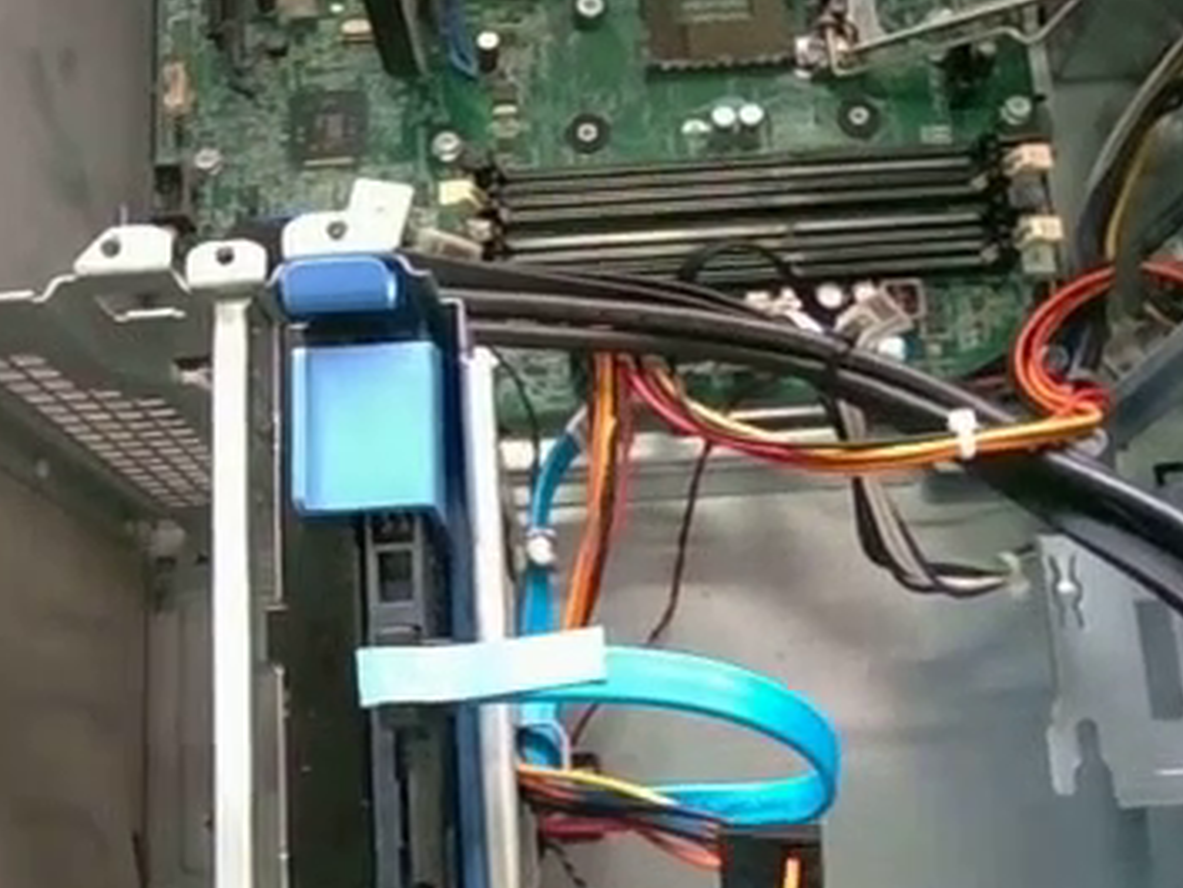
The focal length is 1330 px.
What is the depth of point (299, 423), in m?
0.201
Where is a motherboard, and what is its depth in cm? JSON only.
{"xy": [675, 1], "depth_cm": 37.3}
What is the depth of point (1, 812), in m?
0.250
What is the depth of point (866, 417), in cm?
29.3
